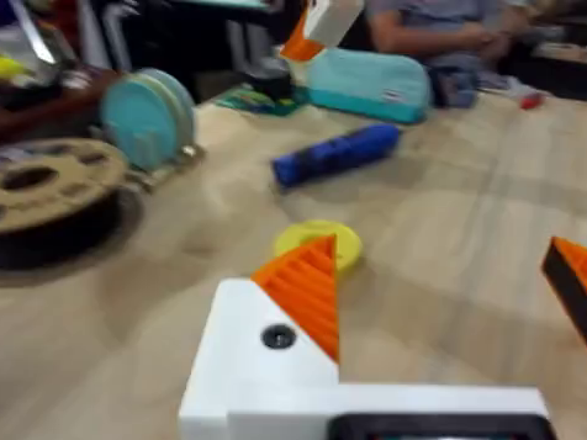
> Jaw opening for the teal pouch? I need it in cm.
10.3
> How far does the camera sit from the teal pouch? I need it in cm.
78.2
